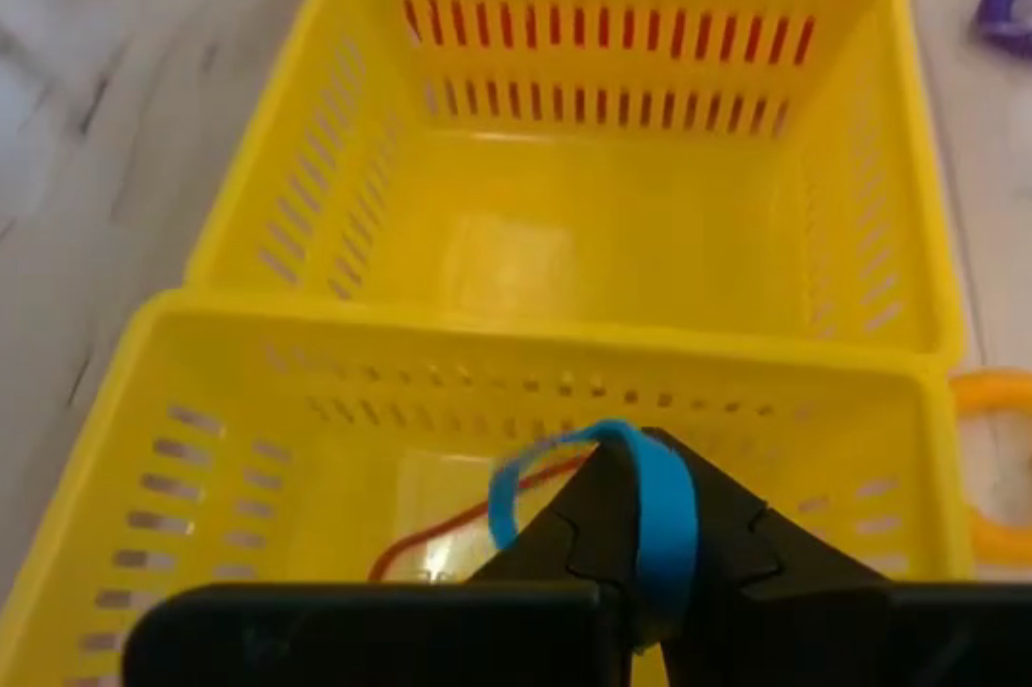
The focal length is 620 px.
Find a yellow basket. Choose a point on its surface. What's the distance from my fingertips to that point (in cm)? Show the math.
Where the fingertips would meet: pixel (641, 456), depth ~ 11.0 cm
Yellow basket: pixel (638, 161), depth ~ 20.4 cm
Forward = object depth - fingertip depth = 20.4 - 11.0 = 9.4 cm
Right of the fingertips ~ 0.8 cm
Down from the fingertips ~ -8.1 cm
Total distance = sqrt(forward**2 + right**2 + down**2) = sqrt(9.4**2 + 0.8**2 + (-8.1)**2) = 12.4 cm
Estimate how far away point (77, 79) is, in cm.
23.0
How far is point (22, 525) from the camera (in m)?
0.161
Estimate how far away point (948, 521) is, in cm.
9.9
